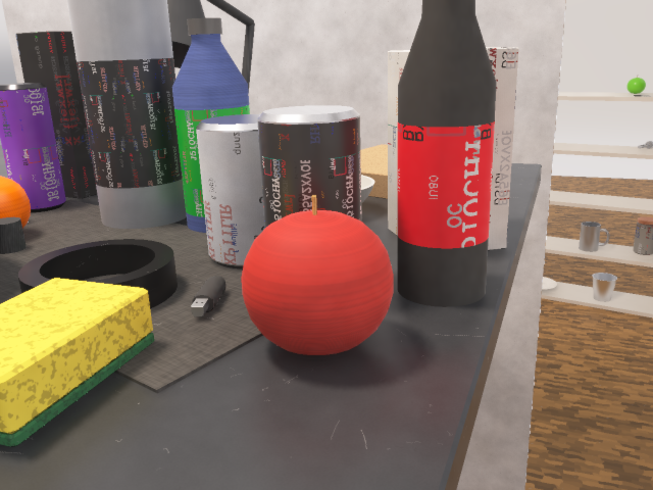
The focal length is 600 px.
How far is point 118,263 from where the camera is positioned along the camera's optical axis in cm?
45.9

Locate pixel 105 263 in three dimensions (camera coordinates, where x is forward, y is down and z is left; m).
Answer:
(0.457, 0.014, 0.168)

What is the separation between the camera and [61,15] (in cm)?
121.1

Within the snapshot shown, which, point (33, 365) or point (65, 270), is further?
point (65, 270)

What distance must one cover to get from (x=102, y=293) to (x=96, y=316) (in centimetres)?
3.2

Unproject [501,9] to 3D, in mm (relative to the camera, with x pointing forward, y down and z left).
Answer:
(911, -356, -265)

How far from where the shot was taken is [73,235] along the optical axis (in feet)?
1.86

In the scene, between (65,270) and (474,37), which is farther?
(65,270)

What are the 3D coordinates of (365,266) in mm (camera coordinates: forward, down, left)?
(302, 11, -20)

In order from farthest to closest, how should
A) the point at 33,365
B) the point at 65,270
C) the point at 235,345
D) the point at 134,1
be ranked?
1. the point at 134,1
2. the point at 65,270
3. the point at 235,345
4. the point at 33,365

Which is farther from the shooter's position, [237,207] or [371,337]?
[237,207]

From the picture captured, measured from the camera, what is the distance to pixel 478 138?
358mm

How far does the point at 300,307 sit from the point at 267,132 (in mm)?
127

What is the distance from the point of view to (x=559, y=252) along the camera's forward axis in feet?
7.93

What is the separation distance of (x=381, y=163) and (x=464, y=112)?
1.210ft

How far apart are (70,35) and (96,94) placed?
185 millimetres

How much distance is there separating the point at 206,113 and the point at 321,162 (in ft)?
0.65

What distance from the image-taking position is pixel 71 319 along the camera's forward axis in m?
0.30

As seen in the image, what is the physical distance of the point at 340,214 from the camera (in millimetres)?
326

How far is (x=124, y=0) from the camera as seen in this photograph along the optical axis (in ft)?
1.70

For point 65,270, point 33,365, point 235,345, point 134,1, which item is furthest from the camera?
point 134,1

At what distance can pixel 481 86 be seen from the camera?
34.9 centimetres

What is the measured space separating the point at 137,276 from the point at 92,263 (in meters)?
0.09
